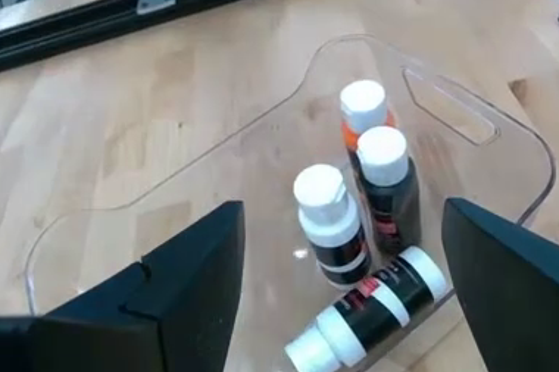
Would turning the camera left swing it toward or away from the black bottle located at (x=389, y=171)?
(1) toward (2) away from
2
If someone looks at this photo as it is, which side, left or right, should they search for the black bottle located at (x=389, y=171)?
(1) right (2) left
1
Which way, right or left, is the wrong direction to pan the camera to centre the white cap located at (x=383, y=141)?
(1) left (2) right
1
